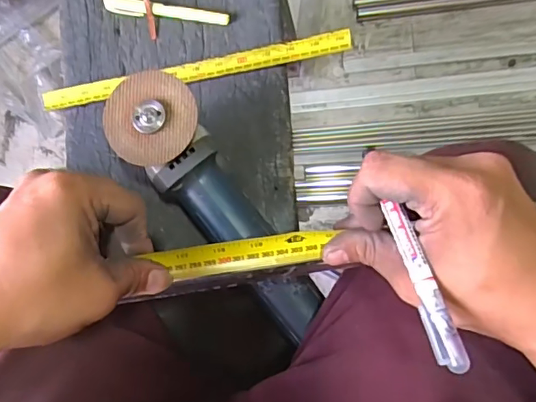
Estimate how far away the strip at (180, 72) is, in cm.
53.6
